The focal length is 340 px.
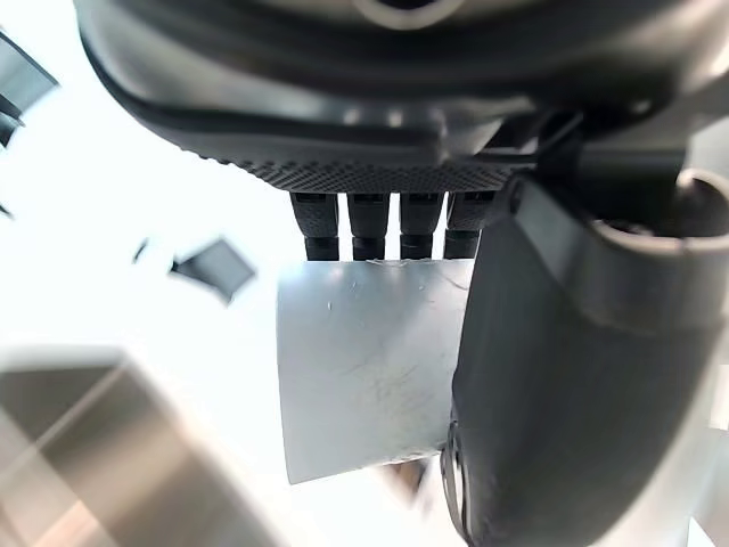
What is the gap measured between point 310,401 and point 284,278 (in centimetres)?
3.7

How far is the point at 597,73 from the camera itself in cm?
4.2

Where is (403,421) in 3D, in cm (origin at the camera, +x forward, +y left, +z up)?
(9.3, -0.7, -3.6)

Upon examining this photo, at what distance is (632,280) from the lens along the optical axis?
1.70 inches

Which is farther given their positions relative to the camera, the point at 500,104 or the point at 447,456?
the point at 447,456

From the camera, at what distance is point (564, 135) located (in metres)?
0.050

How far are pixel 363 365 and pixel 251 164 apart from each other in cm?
5.8

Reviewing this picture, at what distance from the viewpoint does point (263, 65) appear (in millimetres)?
44

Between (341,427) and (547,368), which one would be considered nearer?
(547,368)

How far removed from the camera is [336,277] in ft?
0.341

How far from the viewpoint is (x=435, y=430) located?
9.1 cm

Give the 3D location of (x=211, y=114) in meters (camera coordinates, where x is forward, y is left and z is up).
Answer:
(0.051, 0.025, 0.026)

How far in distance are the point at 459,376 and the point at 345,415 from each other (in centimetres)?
3.7

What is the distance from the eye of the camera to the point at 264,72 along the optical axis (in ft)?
0.147

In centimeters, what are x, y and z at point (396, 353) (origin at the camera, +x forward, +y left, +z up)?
(9.5, -0.5, -1.8)

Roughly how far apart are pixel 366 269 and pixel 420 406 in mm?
43

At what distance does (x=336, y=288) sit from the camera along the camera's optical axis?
102 mm

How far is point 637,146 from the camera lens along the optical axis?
4.6 centimetres

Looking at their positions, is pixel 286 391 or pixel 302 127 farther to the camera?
pixel 286 391

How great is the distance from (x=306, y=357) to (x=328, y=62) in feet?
0.235

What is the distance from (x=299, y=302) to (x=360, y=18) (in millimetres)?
72
